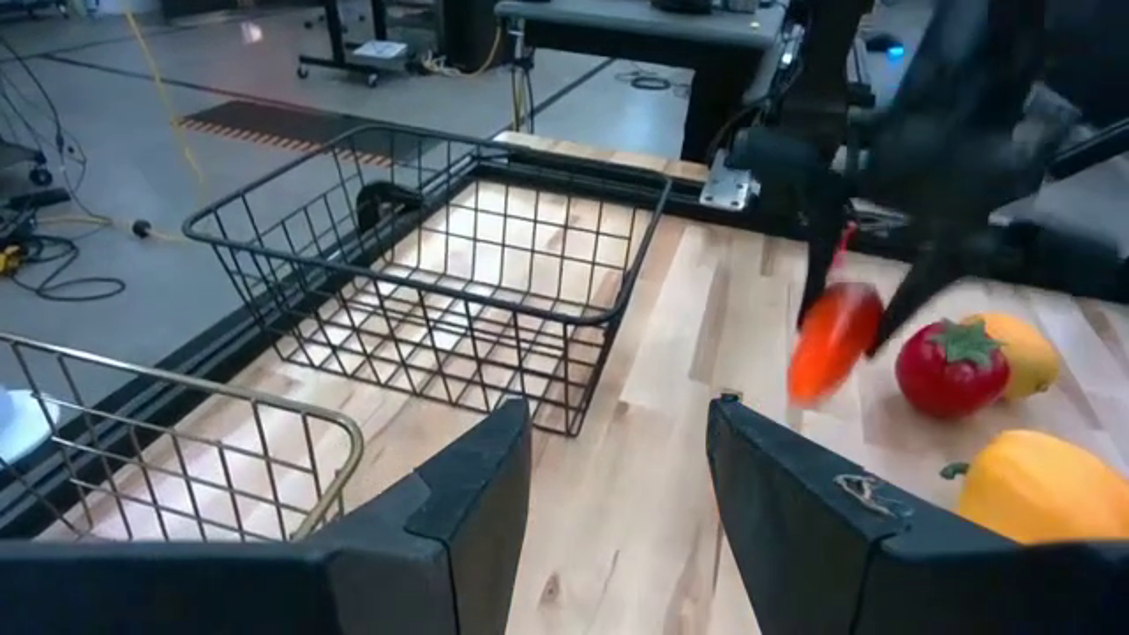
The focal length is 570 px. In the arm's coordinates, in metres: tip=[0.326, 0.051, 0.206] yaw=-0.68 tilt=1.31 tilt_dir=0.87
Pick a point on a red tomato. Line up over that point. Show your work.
Red tomato: pixel (949, 369)
Spot straight below the gripper: below the picture
Offset right in the picture: about 0.268 m
Offset up in the picture: about 0.231 m
Picture right, in the arm's axes = (cos(yaw), sin(yaw)) = (cos(-0.68), sin(-0.68)) = (0.778, -0.629)
Picture up, in the arm's axes = (-sin(yaw), cos(yaw)) = (0.629, 0.778)
Move = offset right * picture right + offset up * picture up = 0.268 * (0.778, -0.629) + 0.231 * (0.629, 0.778) = (0.354, 0.011) m
Target = tip + move = (0.326, 0.051) + (0.354, 0.011) = (0.680, 0.062) m
Distance to move = sqrt(0.354^2 + 0.011^2) = 0.354 m
Lined up already (within 0.02 m)? 0.354 >= 0.02, so no
